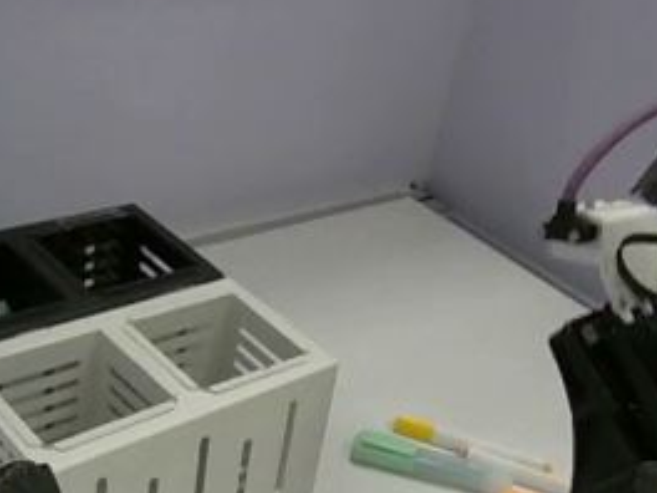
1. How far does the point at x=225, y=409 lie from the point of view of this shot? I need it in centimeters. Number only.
50.9
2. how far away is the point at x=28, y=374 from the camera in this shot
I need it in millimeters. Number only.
527
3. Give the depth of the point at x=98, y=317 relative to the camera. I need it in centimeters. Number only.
55.9
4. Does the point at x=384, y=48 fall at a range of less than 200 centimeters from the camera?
Yes.
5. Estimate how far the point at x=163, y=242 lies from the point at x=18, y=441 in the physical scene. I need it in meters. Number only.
0.215
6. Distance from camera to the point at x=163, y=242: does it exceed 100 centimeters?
No.
